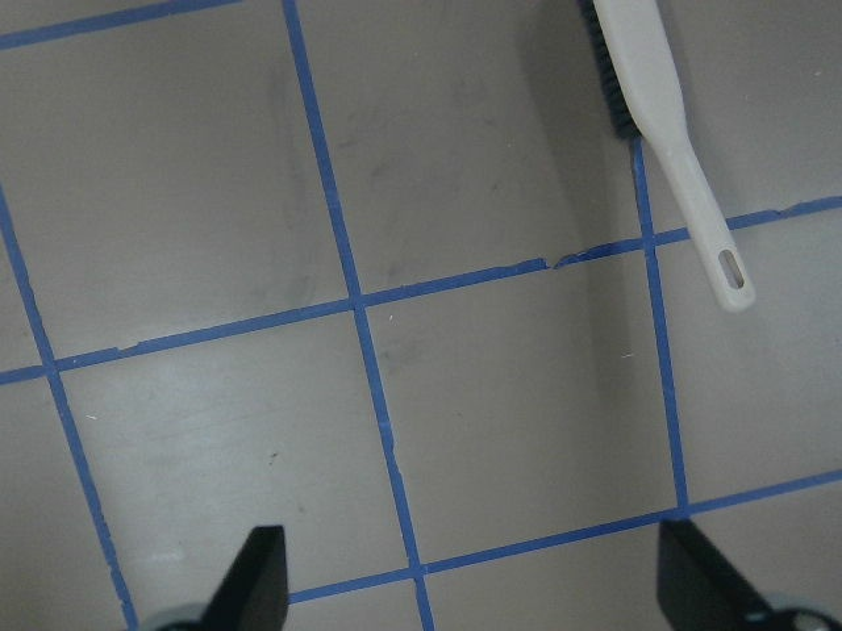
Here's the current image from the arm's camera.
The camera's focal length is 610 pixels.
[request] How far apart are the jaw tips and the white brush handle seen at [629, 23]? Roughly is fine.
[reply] The separation between the fingertips and the white brush handle seen at [629, 23] measures 0.37 m.
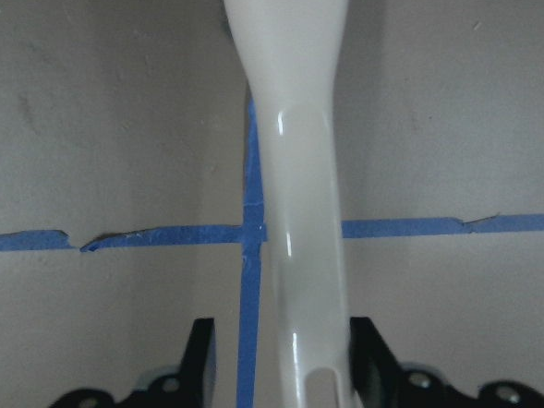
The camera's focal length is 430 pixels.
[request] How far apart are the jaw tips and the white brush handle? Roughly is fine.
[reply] The separation between the fingertips and the white brush handle measures 0.12 m.
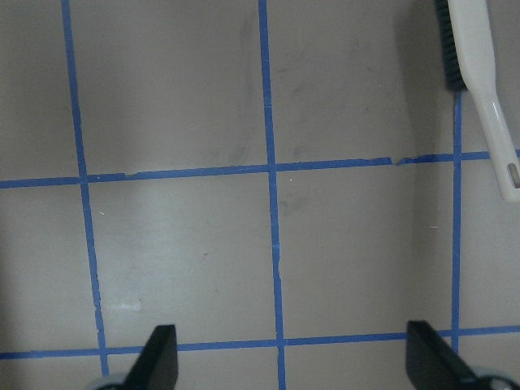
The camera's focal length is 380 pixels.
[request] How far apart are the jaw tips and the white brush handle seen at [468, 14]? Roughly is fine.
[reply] The separation between the fingertips and the white brush handle seen at [468, 14] measures 0.41 m.
